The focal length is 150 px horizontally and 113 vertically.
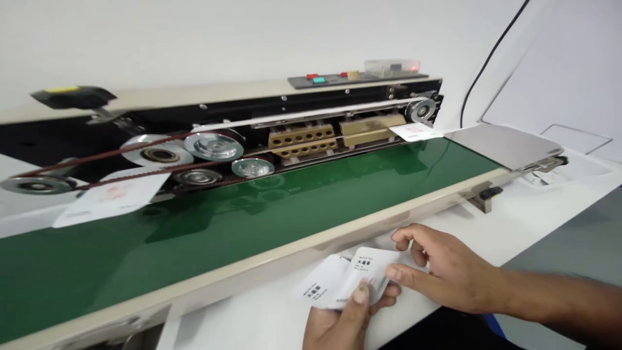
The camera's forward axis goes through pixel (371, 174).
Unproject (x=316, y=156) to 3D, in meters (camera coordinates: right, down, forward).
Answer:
(-0.094, -0.041, 0.263)

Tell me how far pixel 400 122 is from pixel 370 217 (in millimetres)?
207

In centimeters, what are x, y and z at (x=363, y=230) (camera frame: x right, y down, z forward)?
(-0.9, 8.3, 17.5)

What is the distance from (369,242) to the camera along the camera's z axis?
279 mm

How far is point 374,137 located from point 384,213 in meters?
0.172

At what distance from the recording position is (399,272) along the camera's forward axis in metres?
0.164

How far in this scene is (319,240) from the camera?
0.154 meters

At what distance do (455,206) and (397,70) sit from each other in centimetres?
38.0

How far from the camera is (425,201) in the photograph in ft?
0.628

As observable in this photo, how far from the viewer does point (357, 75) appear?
255 mm

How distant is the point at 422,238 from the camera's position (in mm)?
178

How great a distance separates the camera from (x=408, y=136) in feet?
0.750

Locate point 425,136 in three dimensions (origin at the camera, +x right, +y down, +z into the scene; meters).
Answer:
(0.080, -0.075, 0.229)

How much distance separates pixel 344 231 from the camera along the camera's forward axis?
0.164 meters

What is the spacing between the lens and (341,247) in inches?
8.51
